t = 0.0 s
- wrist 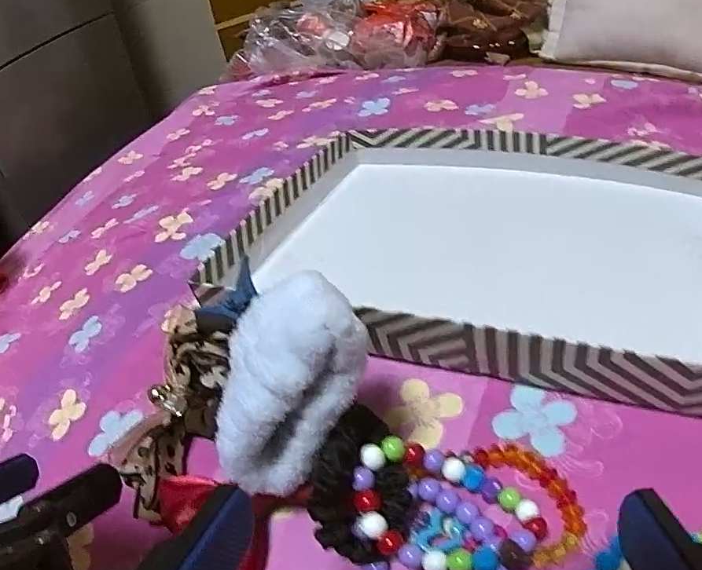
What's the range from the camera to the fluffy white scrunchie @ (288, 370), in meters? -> The depth of the fluffy white scrunchie @ (288, 370) is 0.16 meters.
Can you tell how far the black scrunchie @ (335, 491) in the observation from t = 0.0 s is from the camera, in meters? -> The distance between the lens and the black scrunchie @ (335, 491) in the observation from t = 0.0 s is 0.17 meters.
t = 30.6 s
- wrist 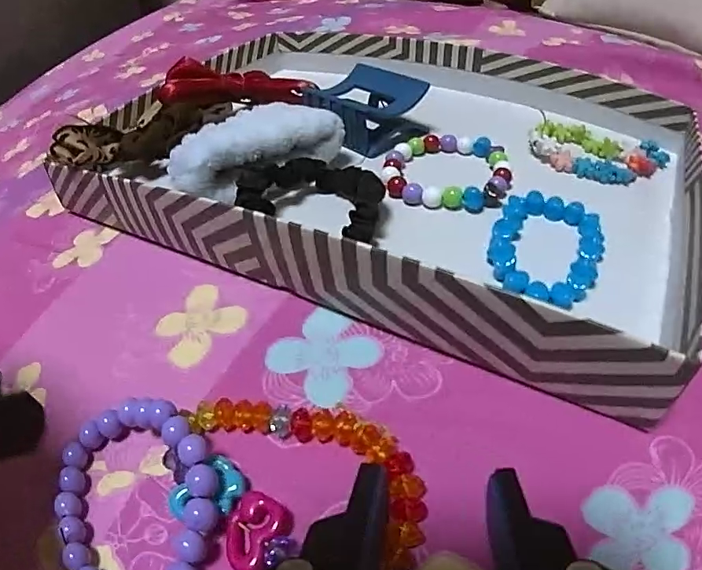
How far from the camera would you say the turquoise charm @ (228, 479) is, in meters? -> The turquoise charm @ (228, 479) appears at a camera distance of 0.13 meters.
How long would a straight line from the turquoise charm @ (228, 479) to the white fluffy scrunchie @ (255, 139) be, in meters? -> From the turquoise charm @ (228, 479) to the white fluffy scrunchie @ (255, 139) it is 0.15 meters.
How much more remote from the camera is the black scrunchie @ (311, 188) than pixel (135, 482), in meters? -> The camera's distance to the black scrunchie @ (311, 188) is greater than its distance to pixel (135, 482) by 0.10 meters.
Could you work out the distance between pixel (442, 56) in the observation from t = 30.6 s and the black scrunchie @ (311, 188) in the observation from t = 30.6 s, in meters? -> In the real scene, pixel (442, 56) in the observation from t = 30.6 s and the black scrunchie @ (311, 188) in the observation from t = 30.6 s are separated by 0.16 meters, point to point.
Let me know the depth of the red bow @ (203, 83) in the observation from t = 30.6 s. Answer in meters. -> The depth of the red bow @ (203, 83) in the observation from t = 30.6 s is 0.28 meters.
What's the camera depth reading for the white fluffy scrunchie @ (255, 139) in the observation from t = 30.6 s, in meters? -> The white fluffy scrunchie @ (255, 139) in the observation from t = 30.6 s sits 0.22 meters from the camera.
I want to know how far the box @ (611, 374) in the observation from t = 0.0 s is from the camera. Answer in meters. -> The camera sees the box @ (611, 374) in the observation from t = 0.0 s at a depth of 0.18 meters.
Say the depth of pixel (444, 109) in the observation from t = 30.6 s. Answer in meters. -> The range from the camera to pixel (444, 109) in the observation from t = 30.6 s is 0.30 meters.
